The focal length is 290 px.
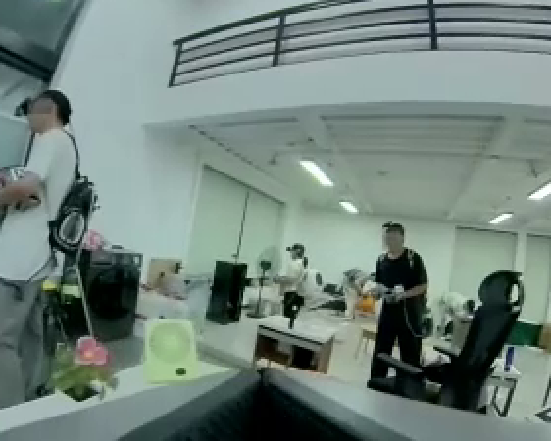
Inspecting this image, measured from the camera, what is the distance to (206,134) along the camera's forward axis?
463.0cm

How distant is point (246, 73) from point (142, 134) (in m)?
1.68

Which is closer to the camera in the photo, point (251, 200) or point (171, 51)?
point (171, 51)

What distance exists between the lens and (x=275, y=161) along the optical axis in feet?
15.22

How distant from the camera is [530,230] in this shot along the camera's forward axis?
5822mm

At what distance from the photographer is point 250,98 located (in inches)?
118.07

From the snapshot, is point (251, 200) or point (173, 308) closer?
point (173, 308)

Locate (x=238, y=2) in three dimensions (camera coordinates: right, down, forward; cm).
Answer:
(-50.2, -314.1, 371.6)

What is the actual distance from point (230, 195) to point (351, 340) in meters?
3.62

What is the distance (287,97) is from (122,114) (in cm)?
215.4

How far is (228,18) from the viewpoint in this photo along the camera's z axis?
3.72 metres

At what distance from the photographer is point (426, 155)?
3915 millimetres

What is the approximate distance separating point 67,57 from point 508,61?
14.209ft

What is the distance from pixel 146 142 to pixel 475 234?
6981 millimetres

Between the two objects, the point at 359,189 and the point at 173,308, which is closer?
the point at 173,308

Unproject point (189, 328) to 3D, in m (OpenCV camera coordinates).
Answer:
(-0.250, 0.316, 0.818)

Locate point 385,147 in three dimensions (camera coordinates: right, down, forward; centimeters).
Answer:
(154.6, -102.0, 402.2)

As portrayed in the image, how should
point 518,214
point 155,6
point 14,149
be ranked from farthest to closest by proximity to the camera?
point 518,214 > point 155,6 > point 14,149

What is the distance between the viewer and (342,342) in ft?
16.33

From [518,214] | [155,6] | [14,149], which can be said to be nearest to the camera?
[14,149]

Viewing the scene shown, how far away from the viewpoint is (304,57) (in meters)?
3.08

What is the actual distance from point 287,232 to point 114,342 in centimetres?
492.3

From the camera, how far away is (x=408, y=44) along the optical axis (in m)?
2.56
